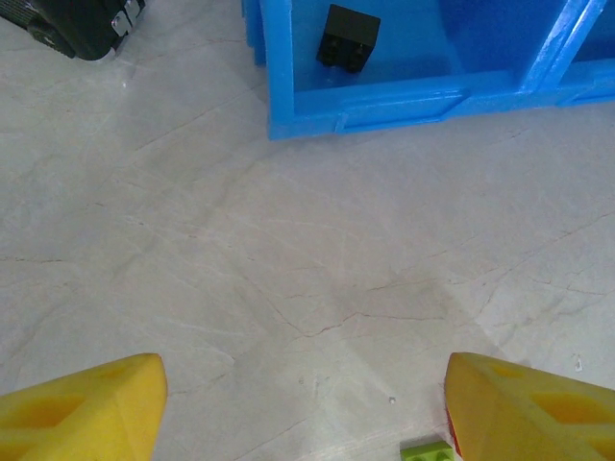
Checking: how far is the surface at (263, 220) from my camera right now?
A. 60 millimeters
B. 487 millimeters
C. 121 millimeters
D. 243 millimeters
D.
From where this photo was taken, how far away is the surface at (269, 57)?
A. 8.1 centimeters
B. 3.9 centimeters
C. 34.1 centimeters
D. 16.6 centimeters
D.
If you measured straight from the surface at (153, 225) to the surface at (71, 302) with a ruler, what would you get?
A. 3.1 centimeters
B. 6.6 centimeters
B.
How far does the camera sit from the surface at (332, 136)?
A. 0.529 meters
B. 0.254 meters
B.
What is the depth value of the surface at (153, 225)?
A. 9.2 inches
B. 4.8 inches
A.
